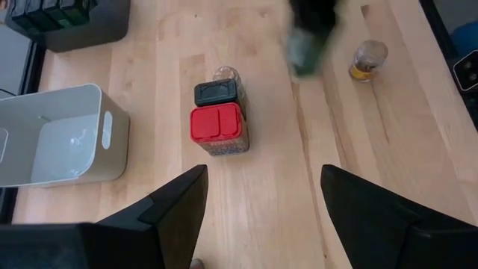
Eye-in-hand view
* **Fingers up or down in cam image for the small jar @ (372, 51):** Up.
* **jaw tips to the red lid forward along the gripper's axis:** 19.2 cm.
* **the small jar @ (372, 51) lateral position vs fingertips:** 16.6 cm to the right.
